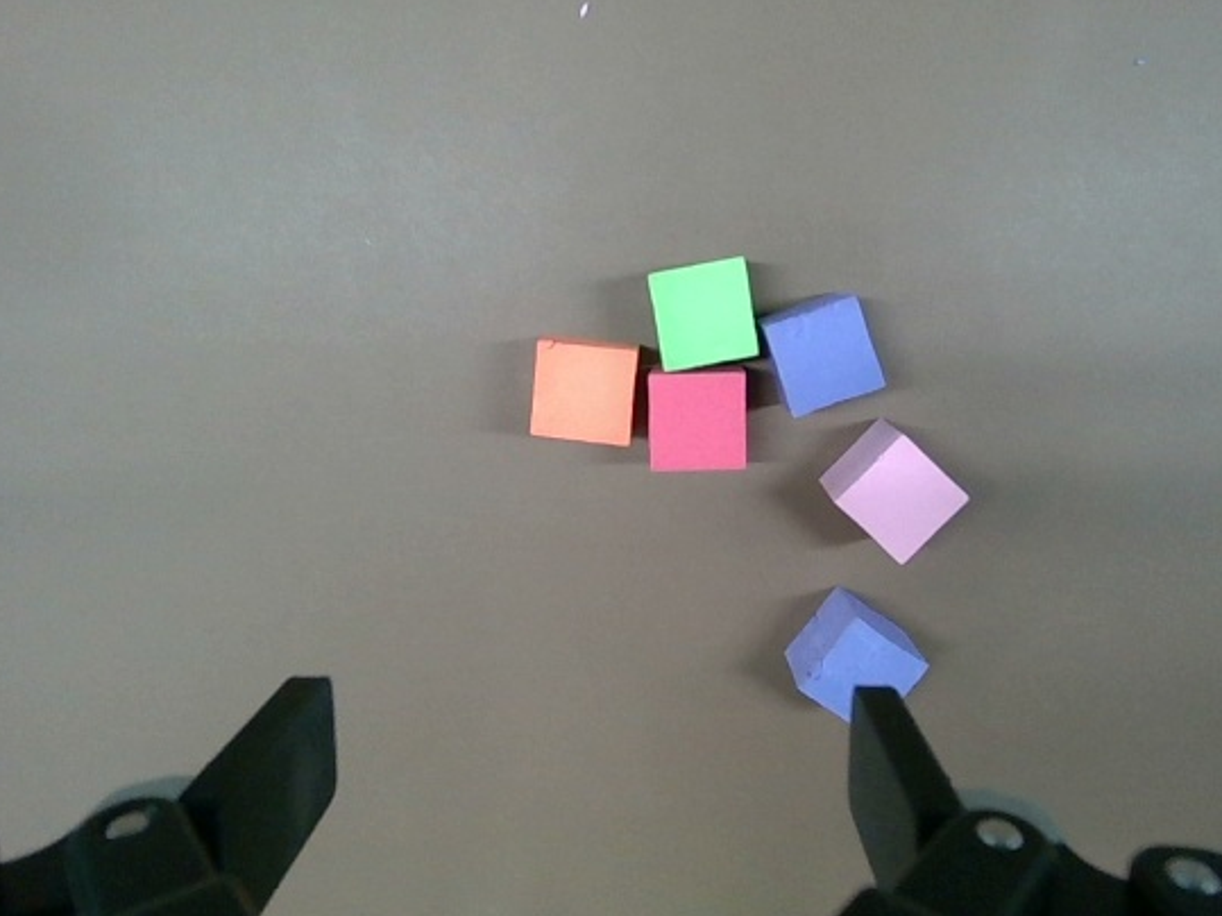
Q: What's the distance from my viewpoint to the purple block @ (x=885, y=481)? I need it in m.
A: Estimated at 0.543m.
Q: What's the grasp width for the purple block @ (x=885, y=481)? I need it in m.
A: 0.075m or so.
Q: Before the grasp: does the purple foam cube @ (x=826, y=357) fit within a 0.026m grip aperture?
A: no
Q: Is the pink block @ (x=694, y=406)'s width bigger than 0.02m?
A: yes
